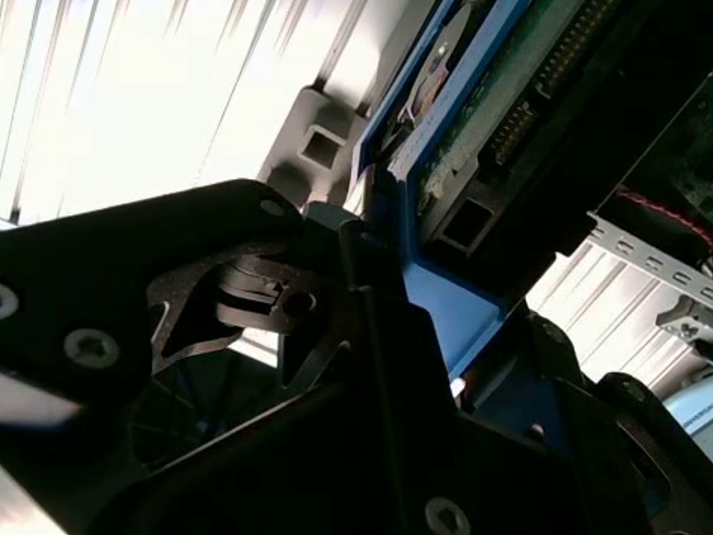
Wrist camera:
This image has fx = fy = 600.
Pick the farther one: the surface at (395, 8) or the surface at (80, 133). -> the surface at (80, 133)
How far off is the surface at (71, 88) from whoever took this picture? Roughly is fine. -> 497 millimetres
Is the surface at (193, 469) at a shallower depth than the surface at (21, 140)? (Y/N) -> Y
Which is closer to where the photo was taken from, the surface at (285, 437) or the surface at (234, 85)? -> the surface at (285, 437)
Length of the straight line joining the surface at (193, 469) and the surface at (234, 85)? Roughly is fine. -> 458 millimetres
